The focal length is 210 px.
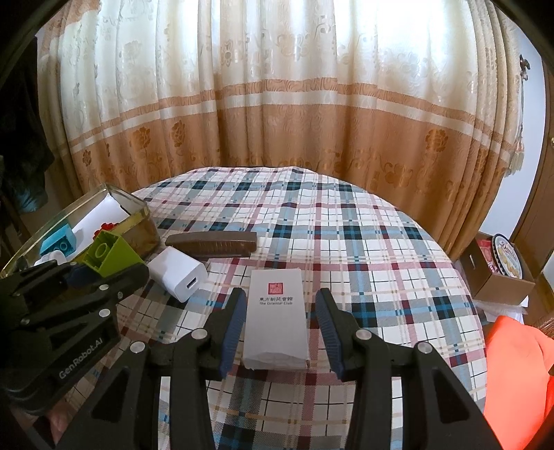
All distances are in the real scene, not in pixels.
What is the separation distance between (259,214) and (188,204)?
0.405ft

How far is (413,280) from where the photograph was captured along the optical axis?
17.6 centimetres

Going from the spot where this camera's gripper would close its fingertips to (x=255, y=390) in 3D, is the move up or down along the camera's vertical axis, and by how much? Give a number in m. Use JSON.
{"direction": "down", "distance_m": 0.067}

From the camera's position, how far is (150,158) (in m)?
0.627

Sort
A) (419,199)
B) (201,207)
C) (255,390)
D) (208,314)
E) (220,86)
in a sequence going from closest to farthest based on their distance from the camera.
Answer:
(255,390)
(208,314)
(201,207)
(220,86)
(419,199)

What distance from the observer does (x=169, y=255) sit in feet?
0.625

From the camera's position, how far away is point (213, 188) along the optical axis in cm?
34.0

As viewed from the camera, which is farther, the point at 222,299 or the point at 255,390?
the point at 222,299

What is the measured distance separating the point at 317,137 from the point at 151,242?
1.396 ft

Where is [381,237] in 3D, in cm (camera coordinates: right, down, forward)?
(11.8, -0.2, 22.8)

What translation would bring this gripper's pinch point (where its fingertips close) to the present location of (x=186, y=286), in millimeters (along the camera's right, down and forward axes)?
(-84, 6, 43)

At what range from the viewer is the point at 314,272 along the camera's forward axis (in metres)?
0.200

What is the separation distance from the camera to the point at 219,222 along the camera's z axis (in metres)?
0.270

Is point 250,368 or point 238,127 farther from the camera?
point 238,127

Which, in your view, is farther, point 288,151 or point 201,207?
point 288,151

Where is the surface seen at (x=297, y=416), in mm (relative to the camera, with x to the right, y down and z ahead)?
(11, 114, 101)

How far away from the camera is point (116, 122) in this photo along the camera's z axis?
52.0 centimetres

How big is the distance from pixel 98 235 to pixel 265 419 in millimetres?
178

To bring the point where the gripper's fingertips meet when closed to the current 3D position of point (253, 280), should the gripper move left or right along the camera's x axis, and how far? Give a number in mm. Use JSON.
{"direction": "left", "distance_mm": 22}

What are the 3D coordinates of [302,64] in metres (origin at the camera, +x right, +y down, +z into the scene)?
(0.053, -0.411, 0.377)

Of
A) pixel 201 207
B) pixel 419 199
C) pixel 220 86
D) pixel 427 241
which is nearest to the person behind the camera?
pixel 427 241

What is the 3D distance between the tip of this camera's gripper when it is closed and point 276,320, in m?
0.020

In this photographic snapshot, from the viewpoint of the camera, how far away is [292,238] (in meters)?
0.241

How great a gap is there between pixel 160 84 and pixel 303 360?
0.686m

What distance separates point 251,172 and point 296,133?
206 millimetres

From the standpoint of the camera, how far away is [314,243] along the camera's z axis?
0.232 meters

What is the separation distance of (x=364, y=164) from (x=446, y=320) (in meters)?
0.473
